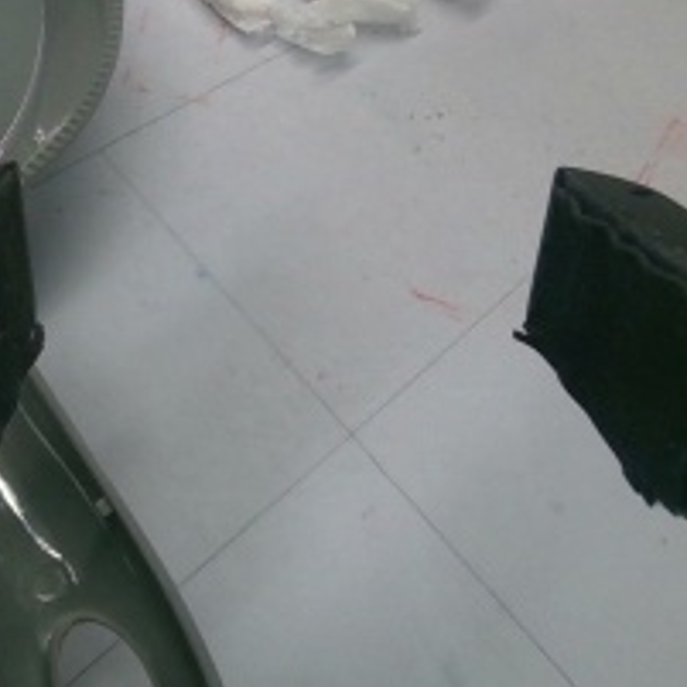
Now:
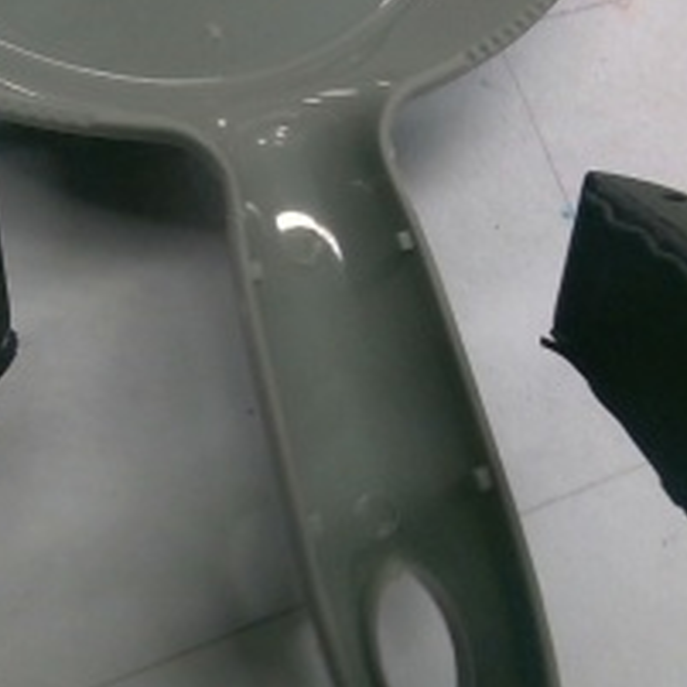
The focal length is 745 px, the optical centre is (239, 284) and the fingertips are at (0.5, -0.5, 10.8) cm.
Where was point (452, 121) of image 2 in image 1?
[82, 231]
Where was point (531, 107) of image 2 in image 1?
[148, 199]
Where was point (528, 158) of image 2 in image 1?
[156, 240]
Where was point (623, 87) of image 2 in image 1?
[220, 161]
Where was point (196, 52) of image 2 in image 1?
out of view
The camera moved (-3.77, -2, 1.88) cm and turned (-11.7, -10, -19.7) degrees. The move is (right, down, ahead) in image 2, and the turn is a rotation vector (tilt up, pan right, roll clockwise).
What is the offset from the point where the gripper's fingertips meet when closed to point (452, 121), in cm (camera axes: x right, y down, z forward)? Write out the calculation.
In image 1: (82, 231)
Lens distortion: small
With the camera's turn undone = (82, 231) rotated by (11.7, 10, 19.7) degrees = (262, 49)
Parallax in x = 262 - 452 = -190 px
Pixels from centre = 262 - 239 = 23 px
Depth = (focal length * move right - pixels from centre * move ahead) / parallax = (745 * (-3.77) - 23 * 1.88) / (-190) = (-2808.65 - 43.24) / (-190) = -2851.89 / (-190) = 15.0 cm
Right of the camera = (x - centre x) * depth / focal length = (452 - 239) * 15.0 / 745 = 4.3 cm
Down from the camera = (y - centre y) * depth / focal length = (121 - 284) * 15.0 / 745 = -3.3 cm
From the fingertips = (right, down, depth) - fingertips = (4.3, -3.3, 15.0) - (0.5, -0.5, 10.8) = (3.8, -2.8, 4.2) cm
Would the fingertips close on that exact spot? no
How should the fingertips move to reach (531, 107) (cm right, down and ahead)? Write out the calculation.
In image 1: (148, 199)
Lens distortion: small
With the camera's turn undone = (148, 199) rotated by (11.7, 10, 19.7) degrees = (338, 37)
Parallax in x = 338 - 531 = -193 px
Pixels from centre = 338 - 239 = 99 px
Depth = (focal length * move right - pixels from centre * move ahead) / parallax = (745 * (-3.77) - 99 * 1.88) / (-193) = (-2808.65 - 186.12) / (-193) = -2994.77 / (-193) = 15.5 cm
Right of the camera = (x - centre x) * depth / focal length = (531 - 239) * 15.5 / 745 = 6.1 cm
Down from the camera = (y - centre y) * depth / focal length = (107 - 284) * 15.5 / 745 = -3.7 cm
From the fingertips = (right, down, depth) - fingertips = (6.1, -3.7, 15.5) - (0.5, -0.5, 10.8) = (5.6, -3.2, 4.7) cm
Would the fingertips close on that exact spot? no
